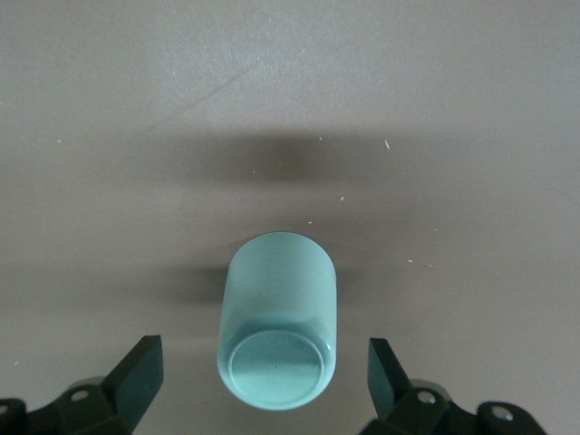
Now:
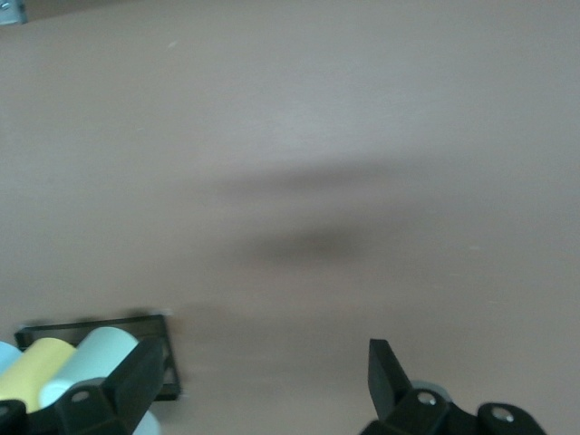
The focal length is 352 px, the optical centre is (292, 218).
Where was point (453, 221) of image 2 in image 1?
[347, 80]
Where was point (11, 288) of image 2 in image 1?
out of view
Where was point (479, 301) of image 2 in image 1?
[383, 258]
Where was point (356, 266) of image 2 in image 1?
[139, 162]
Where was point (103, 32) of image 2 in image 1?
out of view
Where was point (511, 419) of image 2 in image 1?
on the gripper
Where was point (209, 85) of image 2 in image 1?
out of view
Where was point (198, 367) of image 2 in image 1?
out of view
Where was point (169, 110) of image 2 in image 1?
out of view
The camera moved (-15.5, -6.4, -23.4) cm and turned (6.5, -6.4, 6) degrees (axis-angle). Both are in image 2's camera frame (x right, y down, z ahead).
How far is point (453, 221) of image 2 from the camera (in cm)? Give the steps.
Same point in image 1: (347, 80)
Lens distortion: small
Corrected for the turn = (347, 80) rotated by (-6.5, 6.4, -6) degrees = (373, 115)
Parallax in y = 115 - 221 = -106 px
Pixels from centre = 115 - 218 = -103 px
Depth = (focal length * move down - pixels from centre * move ahead) / parallax = (352 * (-6.4) - (-103) * (-23.4)) / (-106) = (-2252.8 - 2410.2) / (-106) = -4663 / (-106) = 44.0 cm
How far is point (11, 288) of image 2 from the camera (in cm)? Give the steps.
Same point in image 1: out of view, so can't triangulate
Depth: about 50.8 cm
